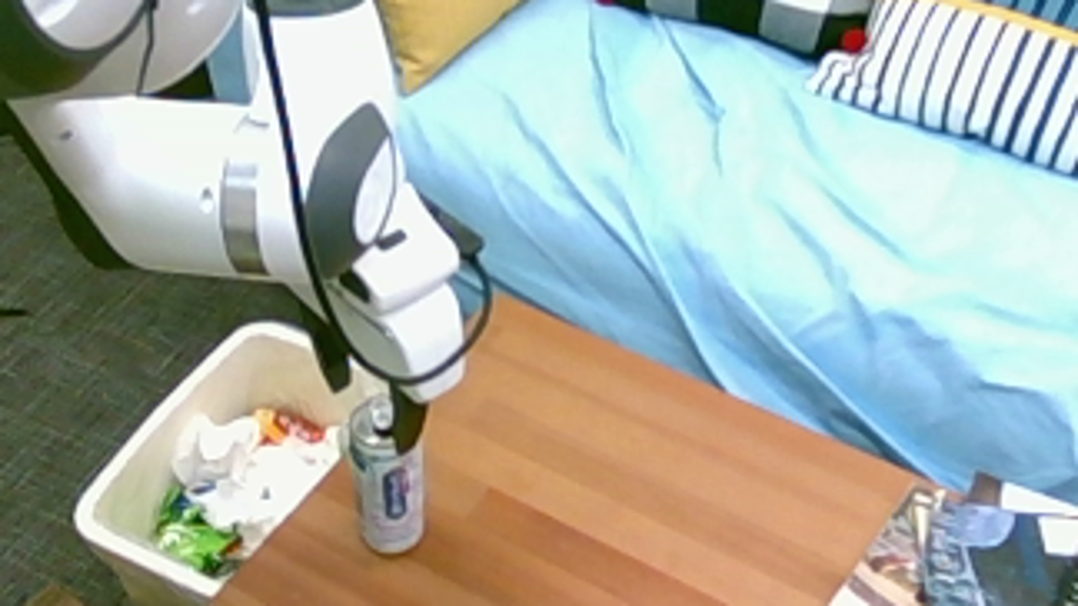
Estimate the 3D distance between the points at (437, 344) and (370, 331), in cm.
5.8
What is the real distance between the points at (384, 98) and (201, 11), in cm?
28.2
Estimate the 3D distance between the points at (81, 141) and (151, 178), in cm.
5.9
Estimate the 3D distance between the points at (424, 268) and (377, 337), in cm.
7.7
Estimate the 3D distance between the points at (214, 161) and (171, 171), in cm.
2.5
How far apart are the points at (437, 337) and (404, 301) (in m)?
0.038
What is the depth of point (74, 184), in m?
0.694
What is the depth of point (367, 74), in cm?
75.4
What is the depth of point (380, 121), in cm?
74.6
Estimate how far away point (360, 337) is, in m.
0.896
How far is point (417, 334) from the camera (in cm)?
82.8
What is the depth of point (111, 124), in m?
0.692
